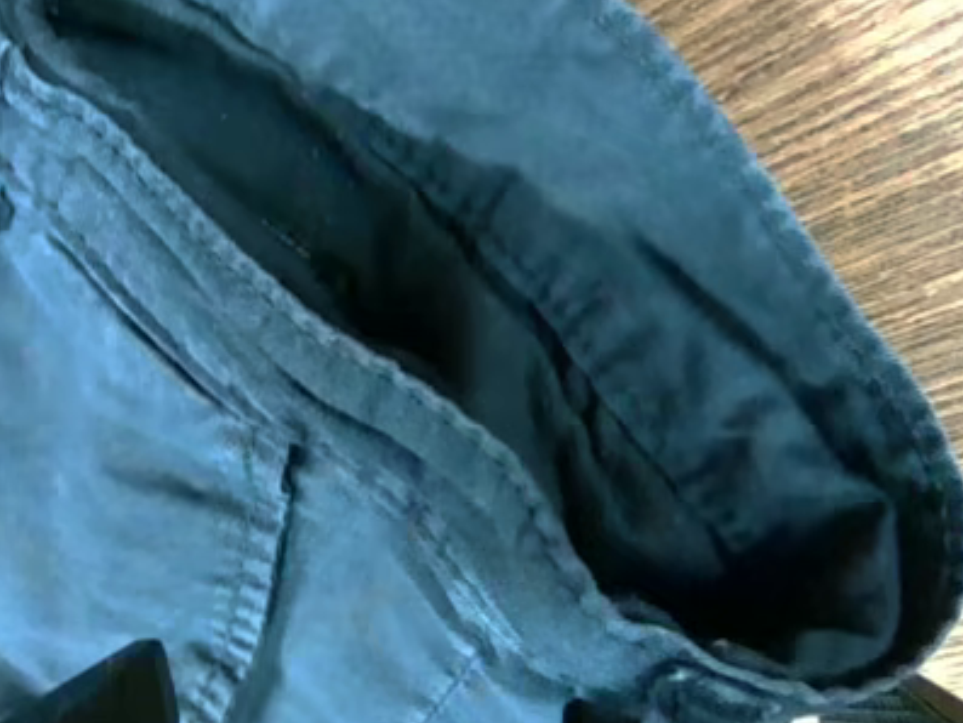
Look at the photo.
Find the gripper-frame vertical offset from the pointing axis to the navy cloth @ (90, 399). Give it in mm. Reply in plain English.
Answer:
Offset is 17 mm up.
how far is the navy cloth in front of gripper along the direction its pointing
Give it in mm. Reply in plain English.
Answer:
44 mm or so.
Where's the navy cloth relative to the claw, left or right? Reply in plain English.
Answer:
Going by the photo, left.
